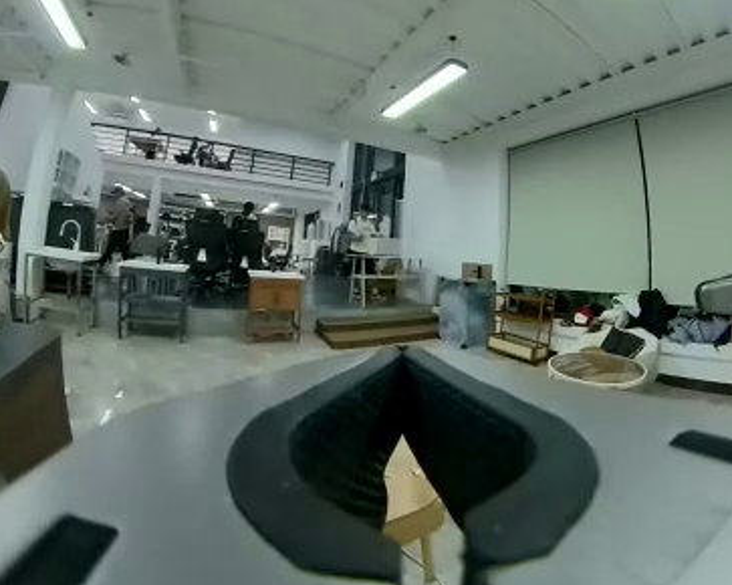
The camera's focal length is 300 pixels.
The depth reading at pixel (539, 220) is 3.31 m.
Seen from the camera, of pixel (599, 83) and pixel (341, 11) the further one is pixel (599, 83).
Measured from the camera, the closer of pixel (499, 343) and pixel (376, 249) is pixel (499, 343).
